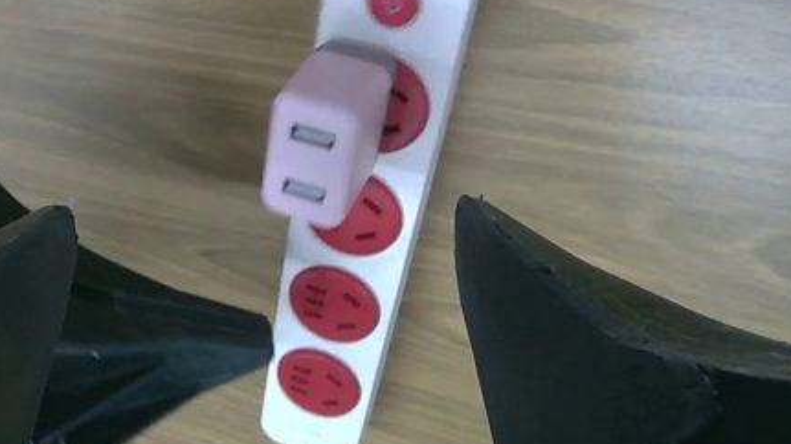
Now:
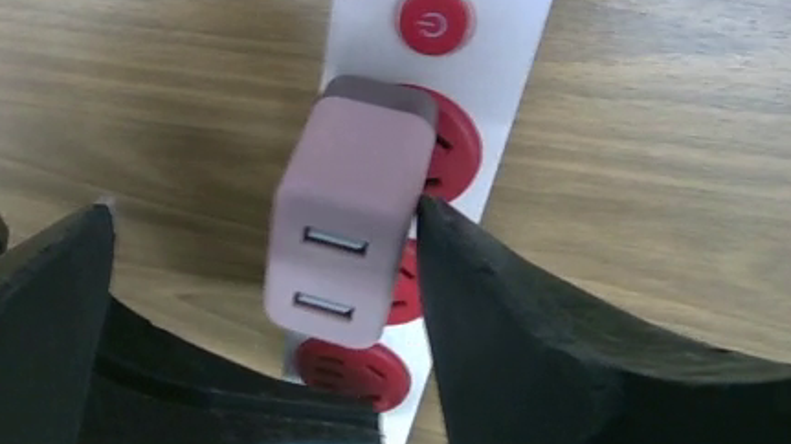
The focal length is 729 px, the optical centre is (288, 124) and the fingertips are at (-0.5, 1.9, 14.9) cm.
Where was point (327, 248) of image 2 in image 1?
[306, 144]
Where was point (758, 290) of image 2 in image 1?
[660, 246]
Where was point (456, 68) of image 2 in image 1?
[409, 37]
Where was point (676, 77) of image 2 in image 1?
[583, 62]
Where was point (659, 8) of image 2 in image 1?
[566, 6]
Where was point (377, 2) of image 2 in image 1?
out of view
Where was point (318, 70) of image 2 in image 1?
[313, 40]
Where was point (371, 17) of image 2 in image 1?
out of view
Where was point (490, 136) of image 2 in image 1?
[436, 93]
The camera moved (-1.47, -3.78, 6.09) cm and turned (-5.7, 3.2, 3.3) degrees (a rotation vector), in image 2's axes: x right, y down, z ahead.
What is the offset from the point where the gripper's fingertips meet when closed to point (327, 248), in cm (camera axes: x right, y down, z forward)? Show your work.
In image 1: (306, 144)
Lens distortion: small
With the camera's turn undone = (306, 144) rotated by (5.7, -3.2, -3.3) degrees = (264, 72)
Shift in y = 72 - 248 = -176 px
Pixels from centre = 72 - 124 = -52 px
Depth = (focal length * move down - pixels from centre * move ahead) / shift = (729 * (-3.78) - (-52) * 6.09) / (-176) = (-2755.62 - (-316.68)) / (-176) = -2438.94 / (-176) = 13.9 cm
Right of the camera = (x - centre x) * depth / focal length = (327 - 288) * 13.9 / 729 = 0.7 cm
Down from the camera = (y - centre y) * depth / focal length = (248 - 124) * 13.9 / 729 = 2.4 cm
From the fingertips = (right, down, depth) - fingertips = (0.7, 2.4, 13.9) - (-0.5, 1.9, 14.9) = (1.2, 0.5, -1.0) cm
Between the fingers? yes
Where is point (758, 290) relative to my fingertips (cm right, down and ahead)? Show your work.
In image 1: (660, 246)
Lens distortion: small
With the camera's turn undone = (660, 246) rotated by (5.7, -3.2, -3.3) degrees = (611, 151)
Shift in x = 611 - 758 = -147 px
Pixels from centre = 611 - 288 = 323 px
Depth = (focal length * move right - pixels from centre * move ahead) / shift = (729 * (-1.47) - 323 * 6.09) / (-147) = (-1071.63 - 1967.07) / (-147) = -3038.7 / (-147) = 20.7 cm
Right of the camera: about 13.6 cm
Down from the camera: about 4.8 cm
From the fingertips = (right, down, depth) - fingertips = (13.6, 4.8, 20.7) - (-0.5, 1.9, 14.9) = (14.1, 2.9, 5.8) cm
Between the fingers? no
